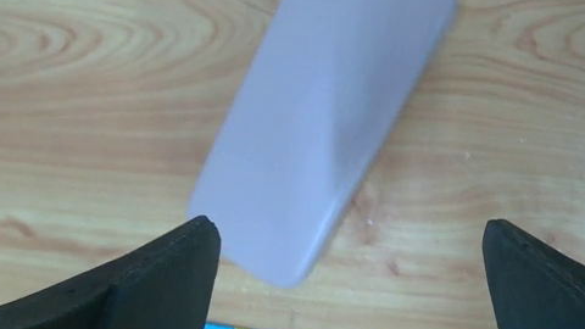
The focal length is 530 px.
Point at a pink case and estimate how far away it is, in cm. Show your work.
Position in the image: (368, 3)
Opposite edges: (249, 71), (383, 141)
Size in pixels = √((383 - 249)² + (141 - 71)²) = 151 px
Real size ≈ 6.8 cm
Distance = focal length × real size / size in pixels = 530 × 6.8 / 151 = 23.9 cm
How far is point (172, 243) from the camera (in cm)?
11.6
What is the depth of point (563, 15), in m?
0.232
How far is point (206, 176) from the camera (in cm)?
25.0
